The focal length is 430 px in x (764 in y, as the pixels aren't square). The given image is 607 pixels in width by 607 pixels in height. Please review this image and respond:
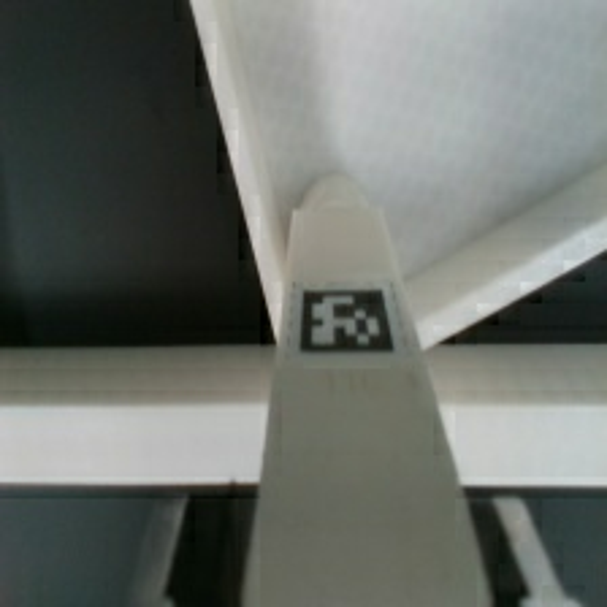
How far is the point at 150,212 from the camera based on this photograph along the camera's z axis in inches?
7.07

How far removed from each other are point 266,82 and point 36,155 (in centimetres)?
9.7

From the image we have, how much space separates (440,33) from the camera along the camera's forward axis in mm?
161

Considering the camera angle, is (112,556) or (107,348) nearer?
(107,348)

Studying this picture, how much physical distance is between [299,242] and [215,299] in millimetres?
77

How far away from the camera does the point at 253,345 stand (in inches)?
7.34

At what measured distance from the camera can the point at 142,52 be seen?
0.166 meters

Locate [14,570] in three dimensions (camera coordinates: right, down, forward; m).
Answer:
(-0.152, 0.079, 0.222)

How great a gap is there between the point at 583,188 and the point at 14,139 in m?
0.229

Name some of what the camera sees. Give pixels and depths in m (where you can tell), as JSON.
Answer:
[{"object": "rail", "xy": [109, 443], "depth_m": 0.169}, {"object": "leg", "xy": [348, 434]}]

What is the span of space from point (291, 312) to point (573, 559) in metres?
0.190

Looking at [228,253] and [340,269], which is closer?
[340,269]

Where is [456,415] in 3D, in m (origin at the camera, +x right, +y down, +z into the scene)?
(0.057, 0.025, 0.163)

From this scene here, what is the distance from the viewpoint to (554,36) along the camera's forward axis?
0.160 m

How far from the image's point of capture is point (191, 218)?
0.179m

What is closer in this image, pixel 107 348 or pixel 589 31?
pixel 589 31

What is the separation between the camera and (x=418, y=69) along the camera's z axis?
0.538ft

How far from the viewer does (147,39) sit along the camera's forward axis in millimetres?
165
